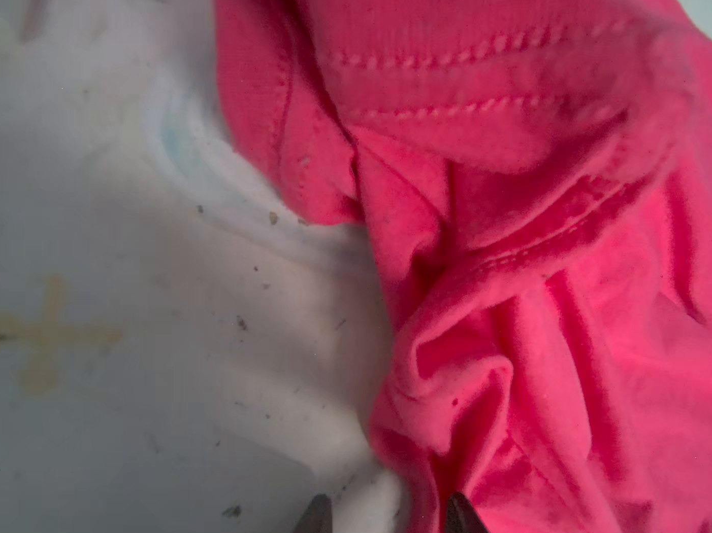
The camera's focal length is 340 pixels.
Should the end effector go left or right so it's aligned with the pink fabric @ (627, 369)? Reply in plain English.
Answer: Right for the pink fabric.
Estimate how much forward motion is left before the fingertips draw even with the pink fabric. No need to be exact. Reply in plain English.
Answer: 67 millimetres from the fingertips.
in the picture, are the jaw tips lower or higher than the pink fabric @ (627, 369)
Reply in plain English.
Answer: In the picture, the jaw tips appear lower than the pink fabric @ (627, 369).
